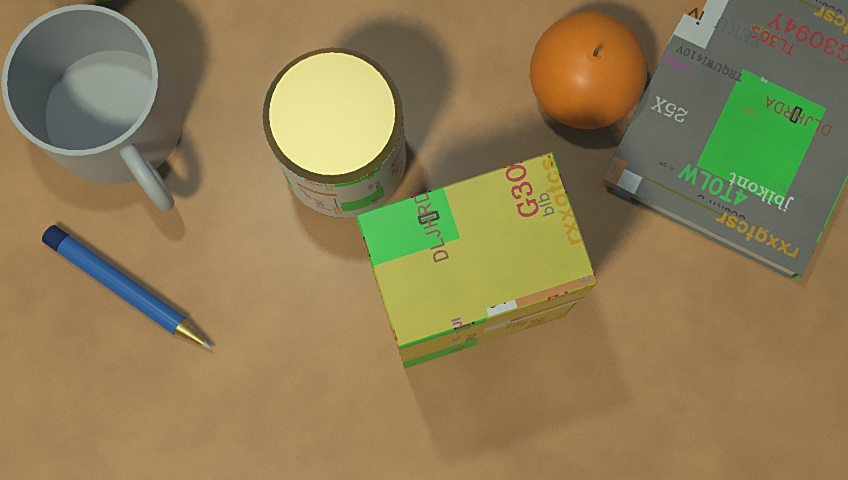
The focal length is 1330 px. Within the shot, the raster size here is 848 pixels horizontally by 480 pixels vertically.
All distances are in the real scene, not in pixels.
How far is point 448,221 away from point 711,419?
241 mm

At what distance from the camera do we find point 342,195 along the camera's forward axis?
72.6cm

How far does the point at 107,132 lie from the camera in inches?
31.66

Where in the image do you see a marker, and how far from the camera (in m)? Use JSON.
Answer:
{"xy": [121, 284], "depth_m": 0.781}

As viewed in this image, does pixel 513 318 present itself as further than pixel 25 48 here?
No

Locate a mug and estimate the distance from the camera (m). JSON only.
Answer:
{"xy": [95, 97], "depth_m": 0.808}

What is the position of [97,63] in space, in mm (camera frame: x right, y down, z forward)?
(-199, -108, 811)

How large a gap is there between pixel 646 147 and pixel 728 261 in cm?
8.5

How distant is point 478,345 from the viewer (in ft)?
2.582

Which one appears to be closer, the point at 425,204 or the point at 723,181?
the point at 425,204

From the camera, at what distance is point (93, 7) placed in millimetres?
739

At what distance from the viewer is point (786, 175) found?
0.783 meters

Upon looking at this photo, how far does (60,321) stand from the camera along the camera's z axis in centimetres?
79.0

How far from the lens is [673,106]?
31.09 inches

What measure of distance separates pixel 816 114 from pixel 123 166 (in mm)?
408

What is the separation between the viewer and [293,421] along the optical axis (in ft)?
2.559

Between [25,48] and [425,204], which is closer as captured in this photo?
[425,204]

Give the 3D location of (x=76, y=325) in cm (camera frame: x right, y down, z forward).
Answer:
(-20.6, 5.1, 79.0)

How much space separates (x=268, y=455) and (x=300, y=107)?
21.3 centimetres
